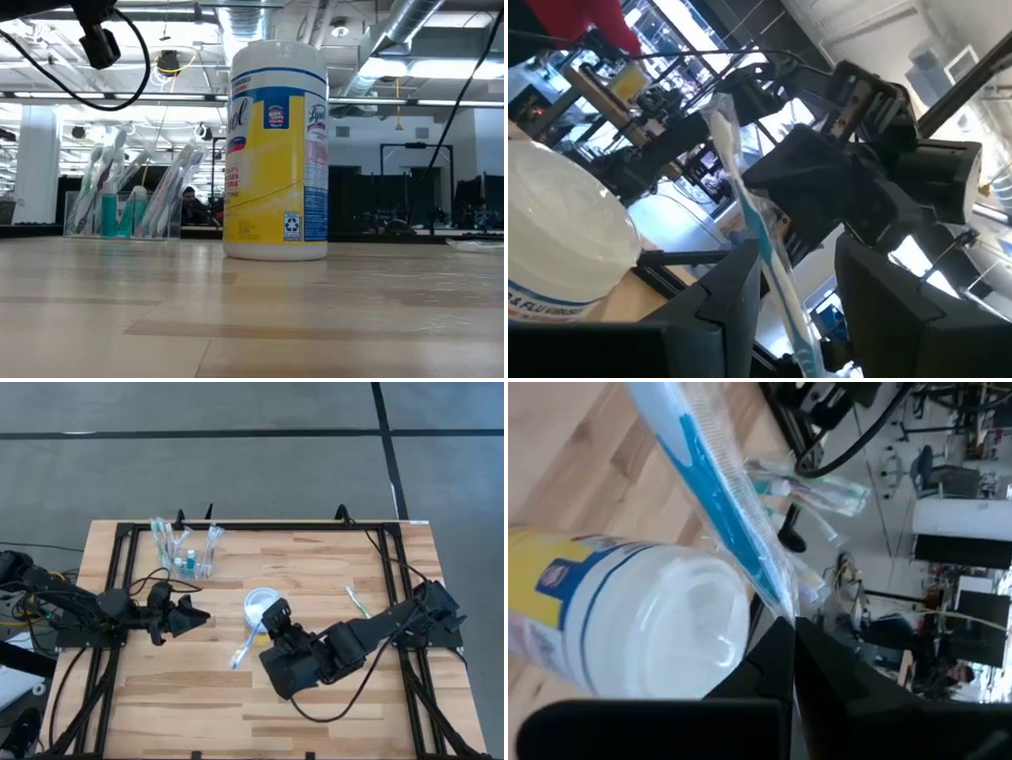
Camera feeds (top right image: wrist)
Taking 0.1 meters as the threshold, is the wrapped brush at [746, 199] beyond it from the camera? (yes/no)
Yes
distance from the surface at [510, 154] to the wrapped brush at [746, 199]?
0.13 meters
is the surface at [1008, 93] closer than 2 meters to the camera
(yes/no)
No
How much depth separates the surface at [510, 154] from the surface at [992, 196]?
2.91 meters
